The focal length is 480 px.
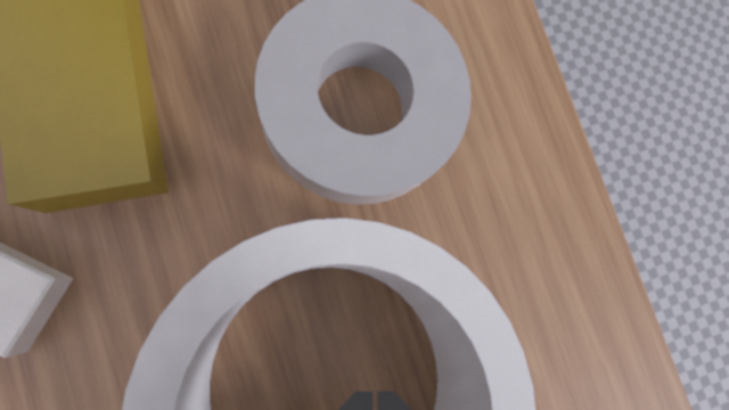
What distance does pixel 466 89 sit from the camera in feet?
0.530

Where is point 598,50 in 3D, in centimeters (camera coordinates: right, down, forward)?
(55.6, -36.6, 113.9)

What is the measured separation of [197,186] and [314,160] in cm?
4.4

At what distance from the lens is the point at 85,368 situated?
0.151m

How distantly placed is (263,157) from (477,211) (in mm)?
80

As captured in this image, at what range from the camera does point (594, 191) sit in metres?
0.183

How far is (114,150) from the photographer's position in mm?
141

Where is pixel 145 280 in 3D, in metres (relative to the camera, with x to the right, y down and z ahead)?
(-0.072, 0.025, 0.157)

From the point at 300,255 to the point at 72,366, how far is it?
0.298 ft

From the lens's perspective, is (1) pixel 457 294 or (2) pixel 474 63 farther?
(2) pixel 474 63

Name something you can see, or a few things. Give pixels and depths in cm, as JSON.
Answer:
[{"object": "block", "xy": [76, 105], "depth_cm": 14.2}]

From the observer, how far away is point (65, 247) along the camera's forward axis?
155mm

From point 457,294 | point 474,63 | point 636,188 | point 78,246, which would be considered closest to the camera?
point 457,294

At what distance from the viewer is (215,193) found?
0.164 m

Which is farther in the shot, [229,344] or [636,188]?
[636,188]

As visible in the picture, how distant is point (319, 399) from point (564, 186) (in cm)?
11.8

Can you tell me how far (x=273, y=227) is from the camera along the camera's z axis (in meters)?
0.165

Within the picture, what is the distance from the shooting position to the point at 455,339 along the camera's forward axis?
5.33 inches
